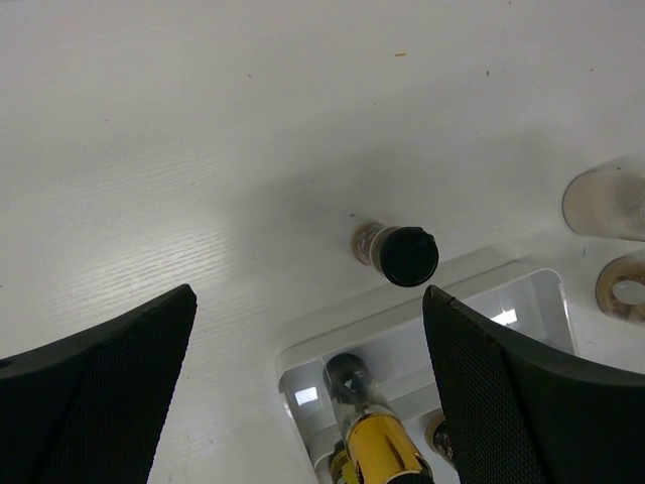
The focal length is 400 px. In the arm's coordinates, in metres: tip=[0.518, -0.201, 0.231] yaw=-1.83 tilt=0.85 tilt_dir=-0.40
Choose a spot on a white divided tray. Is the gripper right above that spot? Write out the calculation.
White divided tray: at (520, 294)
Going straight down, the gripper lands at: (279, 254)
Gap right in the picture ≈ 0.239 m
Gap up in the picture ≈ -0.041 m
Picture right, in the arm's axes = (cos(yaw), sin(yaw)) = (cos(-1.83), sin(-1.83)) = (-0.256, -0.967)
Picture up, in the arm's axes = (-sin(yaw), cos(yaw)) = (0.967, -0.256)
Move = gap right × picture right + gap up × picture up = 0.239 × (-0.256, -0.967) + (-0.041) × (0.967, -0.256) = (-0.101, -0.221) m
Target = tip + move = (0.518, -0.201) + (-0.101, -0.221) = (0.417, -0.422) m
Distance to move = √((-0.101)² + (-0.221)²) = 0.243 m
Lined up (within 0.02 m)? 0.243 ≥ 0.02, so no
